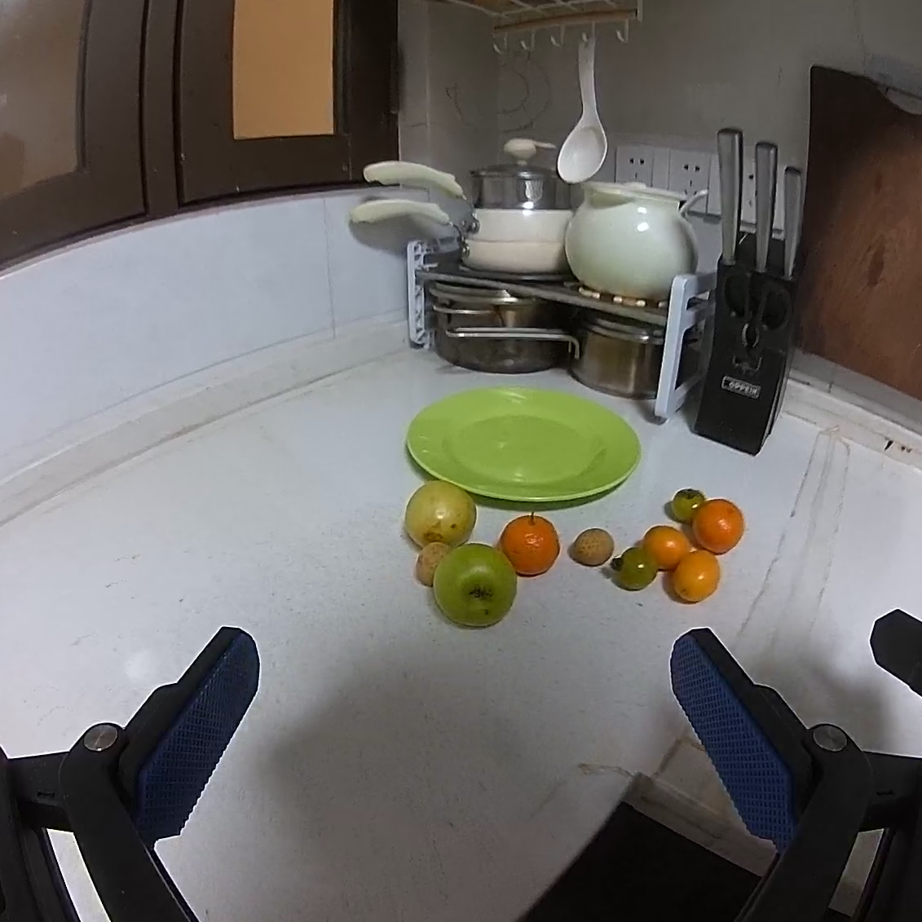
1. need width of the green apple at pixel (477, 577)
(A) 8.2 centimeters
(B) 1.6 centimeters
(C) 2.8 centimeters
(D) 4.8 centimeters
D
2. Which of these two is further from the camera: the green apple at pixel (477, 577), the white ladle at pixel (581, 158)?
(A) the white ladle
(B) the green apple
A
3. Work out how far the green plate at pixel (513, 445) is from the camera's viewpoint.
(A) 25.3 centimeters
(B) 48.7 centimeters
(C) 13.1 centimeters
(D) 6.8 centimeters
B
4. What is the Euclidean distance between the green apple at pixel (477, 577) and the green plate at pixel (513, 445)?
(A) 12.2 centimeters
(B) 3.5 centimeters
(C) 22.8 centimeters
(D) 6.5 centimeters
C
